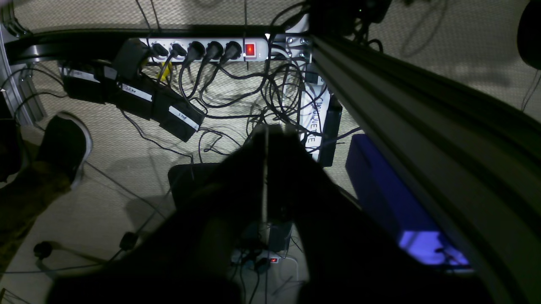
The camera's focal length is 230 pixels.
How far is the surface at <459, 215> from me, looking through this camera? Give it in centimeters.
13.8 centimeters
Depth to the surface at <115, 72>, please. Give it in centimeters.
62.2 centimeters
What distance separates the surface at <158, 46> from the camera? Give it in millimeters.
613 millimeters
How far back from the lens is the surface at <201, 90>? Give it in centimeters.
71.8 centimeters
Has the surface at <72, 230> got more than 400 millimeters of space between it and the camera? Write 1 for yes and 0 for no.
1
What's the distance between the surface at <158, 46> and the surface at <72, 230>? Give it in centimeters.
97.1 centimeters
